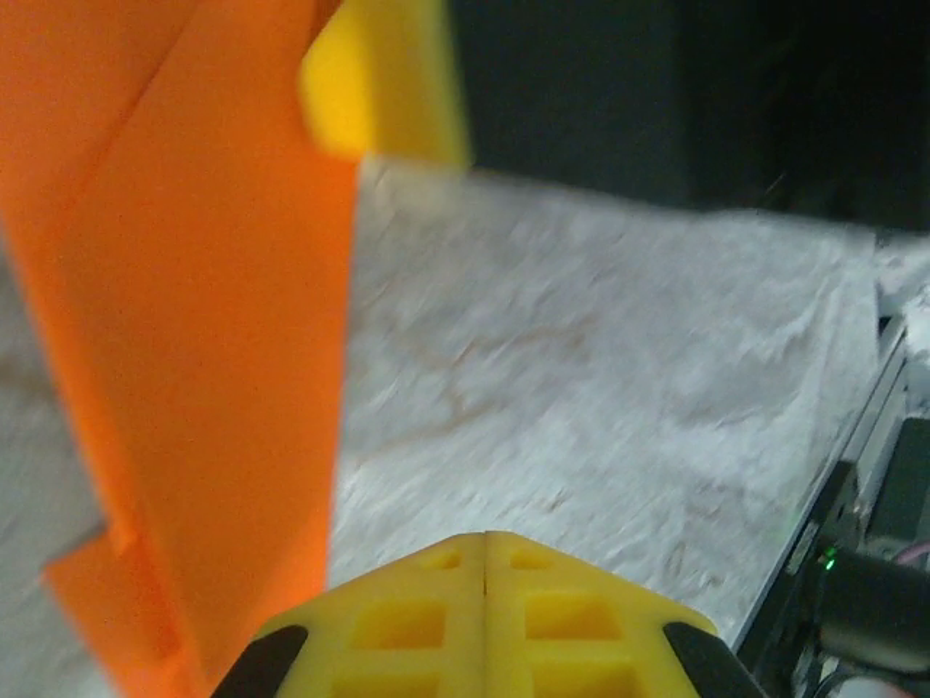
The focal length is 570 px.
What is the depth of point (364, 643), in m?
0.067
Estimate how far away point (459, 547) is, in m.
0.084
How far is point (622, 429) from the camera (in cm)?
19.3
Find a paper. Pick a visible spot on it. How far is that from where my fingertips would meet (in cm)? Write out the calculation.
Where the fingertips would meet: pixel (480, 564), depth ≈ 9.3 cm
Paper: pixel (191, 322), depth ≈ 9.6 cm
Forward = object depth − fingertip depth = 9.6 − 9.3 = 0.3 cm
Right of the fingertips ≈ -4.9 cm
Down from the fingertips ≈ -4.0 cm
Straight-line distance = √(forward² + right² + down²) = √(0.3² + (-4.9)² + (-4.0)²) = 6.3 cm
